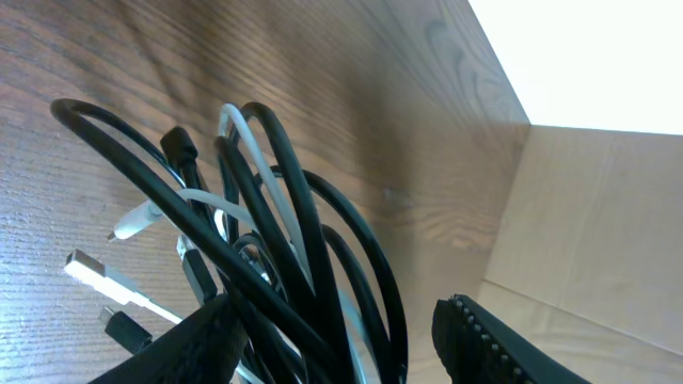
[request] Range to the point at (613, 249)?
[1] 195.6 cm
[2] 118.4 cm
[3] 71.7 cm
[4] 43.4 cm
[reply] [3]
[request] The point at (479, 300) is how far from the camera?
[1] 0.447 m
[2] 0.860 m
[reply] [2]
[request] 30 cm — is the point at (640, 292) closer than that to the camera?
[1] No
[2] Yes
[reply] [1]
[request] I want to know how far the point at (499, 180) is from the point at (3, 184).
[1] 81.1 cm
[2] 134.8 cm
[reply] [1]
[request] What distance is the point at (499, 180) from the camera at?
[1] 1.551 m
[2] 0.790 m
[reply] [2]
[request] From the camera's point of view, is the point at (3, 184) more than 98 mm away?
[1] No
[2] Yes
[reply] [2]
